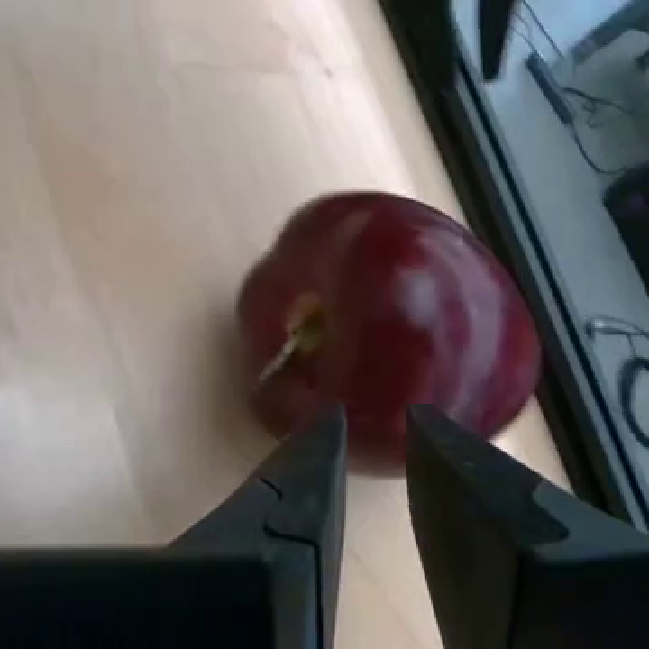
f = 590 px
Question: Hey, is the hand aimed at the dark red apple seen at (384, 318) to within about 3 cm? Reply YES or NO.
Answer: YES

